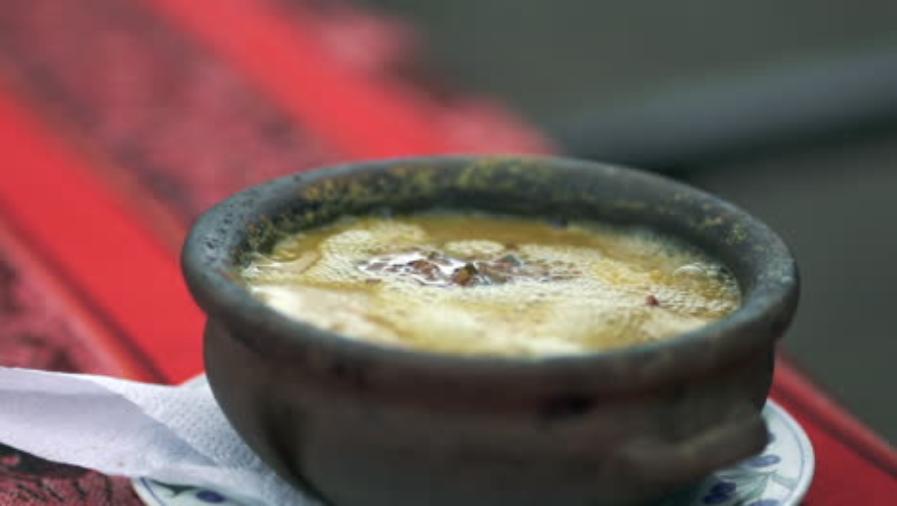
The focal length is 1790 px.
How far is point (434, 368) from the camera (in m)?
0.40
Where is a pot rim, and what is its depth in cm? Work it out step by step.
Location: (482, 368)
Edges: (183, 265), (792, 311)
Size in the image = √((792 - 183)² + (311 - 265)²) = 611 px
Physical size ≈ 14.3 cm
Distance from the camera = focal length · physical size / size in the image = 1790 · 14.3 / 611 = 41.9 cm
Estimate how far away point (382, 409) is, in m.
0.41
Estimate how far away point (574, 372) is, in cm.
39.8
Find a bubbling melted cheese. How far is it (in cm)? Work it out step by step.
Location: (491, 284)
Edges: (242, 273), (736, 292)
Size in the image = √((736 - 242)² + (292 - 273)²) = 494 px
Physical size ≈ 13.3 cm
Distance from the camera = focal length · physical size / size in the image = 1790 · 13.3 / 494 = 48.2 cm
